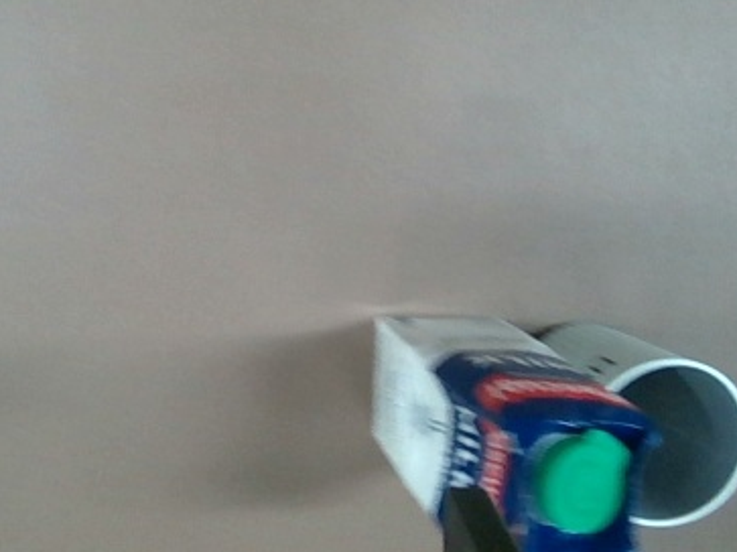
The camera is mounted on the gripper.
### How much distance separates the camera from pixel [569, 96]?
Around 46.4cm.

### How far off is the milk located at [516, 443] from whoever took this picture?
Around 28.3cm.

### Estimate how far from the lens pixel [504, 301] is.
Around 47.6cm.

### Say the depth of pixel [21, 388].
Around 43.3cm.

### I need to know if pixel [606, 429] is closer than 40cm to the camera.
Yes.

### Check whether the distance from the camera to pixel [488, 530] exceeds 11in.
No.

